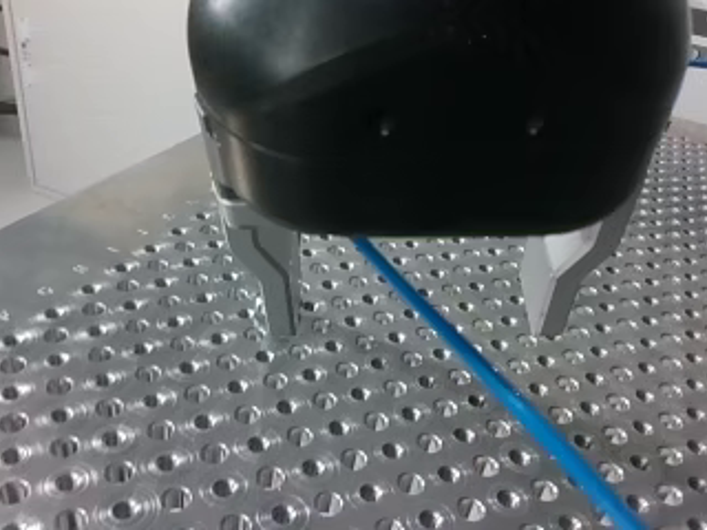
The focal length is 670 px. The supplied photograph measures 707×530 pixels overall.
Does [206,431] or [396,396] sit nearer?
[206,431]

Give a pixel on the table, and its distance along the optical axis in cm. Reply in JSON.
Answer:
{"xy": [56, 422], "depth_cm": 21.5}

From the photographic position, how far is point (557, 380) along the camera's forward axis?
270 millimetres

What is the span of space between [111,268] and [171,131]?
48.70 inches

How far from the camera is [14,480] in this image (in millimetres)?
194

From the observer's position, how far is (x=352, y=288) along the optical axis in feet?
0.998

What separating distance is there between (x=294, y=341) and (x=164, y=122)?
4.248 ft

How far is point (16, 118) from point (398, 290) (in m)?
1.943

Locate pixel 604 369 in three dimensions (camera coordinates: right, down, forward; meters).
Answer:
(0.105, 0.044, 0.279)

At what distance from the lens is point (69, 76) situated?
4.951 feet

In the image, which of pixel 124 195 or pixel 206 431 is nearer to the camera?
pixel 206 431

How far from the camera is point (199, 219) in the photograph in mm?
340

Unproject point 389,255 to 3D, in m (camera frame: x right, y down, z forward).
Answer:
(0.018, -0.005, 0.335)

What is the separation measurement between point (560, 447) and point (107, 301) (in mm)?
182

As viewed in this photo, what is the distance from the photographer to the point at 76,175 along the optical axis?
1.641 meters

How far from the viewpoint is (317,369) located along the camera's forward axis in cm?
25.4

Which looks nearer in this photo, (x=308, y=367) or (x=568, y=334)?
(x=308, y=367)

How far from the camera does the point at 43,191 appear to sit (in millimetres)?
1703
